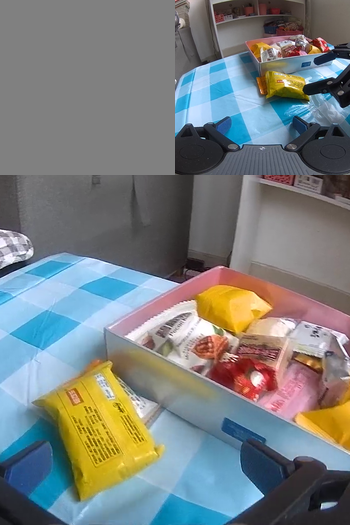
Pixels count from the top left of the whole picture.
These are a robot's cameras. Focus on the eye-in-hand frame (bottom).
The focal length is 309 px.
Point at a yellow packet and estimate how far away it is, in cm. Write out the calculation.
Pixel: (99, 425)
Edges: (65, 449), (134, 406)
Apparent size = sqrt((134 - 65)^2 + (449 - 406)^2) = 81 px
Actual size: about 5.2 cm
Distance from the camera = focal length * actual size / apparent size = 309 * 5.2 / 81 = 19.8 cm
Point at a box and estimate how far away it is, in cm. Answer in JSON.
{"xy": [169, 388], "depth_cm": 21.4}
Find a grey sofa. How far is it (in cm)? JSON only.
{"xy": [83, 185], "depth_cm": 51.8}
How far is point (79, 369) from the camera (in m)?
0.26
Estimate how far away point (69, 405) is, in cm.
19.1
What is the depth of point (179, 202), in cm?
91.8
